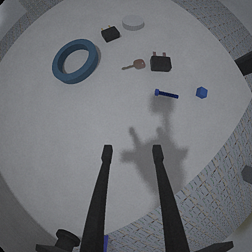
Question: the depth at the bolt located at (x=165, y=94)?
A. 0.105m
B. 0.205m
Answer: B. 0.205m

Question: distance from camera to pixel (x=9, y=120)?
A. 0.224m
B. 0.956m
C. 0.109m
D. 0.463m
Answer: A. 0.224m

Question: Compute the depth of pixel (x=147, y=38) in camera coordinates.
A. 0.125m
B. 0.043m
C. 0.211m
D. 0.073m
Answer: C. 0.211m

Question: From where this photo was taken, how far away is pixel (x=244, y=83)?
A. 0.134m
B. 0.206m
Answer: B. 0.206m

Question: What's the distance to the cap located at (x=132, y=23) from the camera position?
A. 0.104m
B. 0.193m
C. 0.359m
Answer: B. 0.193m

Question: the charger located at (x=160, y=63) further than 0.08m from cam
A. Yes
B. No
Answer: A. Yes

Question: Estimate the camera's range to the block located at (x=201, y=92).
A. 0.049m
B. 0.193m
C. 0.383m
D. 0.098m
Answer: B. 0.193m

Question: Find the distance between the key located at (x=136, y=65) and the camera.
A. 0.210m
B. 0.393m
C. 0.060m
D. 0.113m
Answer: A. 0.210m

